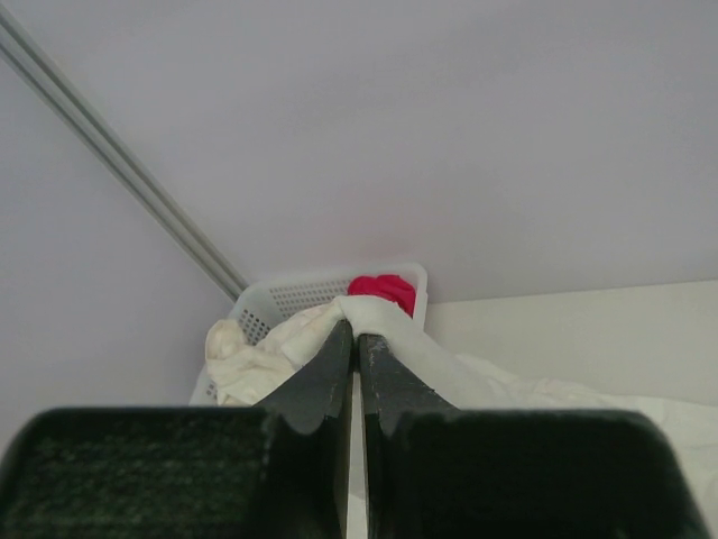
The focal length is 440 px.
Q: Estimate the distance from the camera to the point at 515,28. Round it. Use a full sentence.
A: Along the camera's viewing axis, the point at 515,28 is 39cm out.
Q: Say which is more distant from the camera: the point at 653,79 or the point at 201,195. Use a full sentence.
A: Out of the point at 653,79 and the point at 201,195, the one further from the camera is the point at 201,195.
Q: Is distance camera to the point at 470,126 smaller than 90cm?
A: Yes.
Q: the point at 563,88 or the point at 574,286 nearer to camera
Use a full sentence.
A: In this photo, of the point at 563,88 and the point at 574,286, the one closer to the camera is the point at 563,88.
Q: Estimate depth: the point at 404,186. Round it. Use a full sentence.
A: The distance from the camera to the point at 404,186 is 55cm.
Q: Now find how far the point at 563,88 is from the point at 515,28. Round it. Use a full sentence.
A: The point at 563,88 lies at a distance from the point at 515,28 of about 8cm.
Q: Judging from the image, how far is the point at 404,186 from the point at 201,195? Round it. Use a full sentence.
A: The point at 404,186 and the point at 201,195 sit about 30cm from each other.
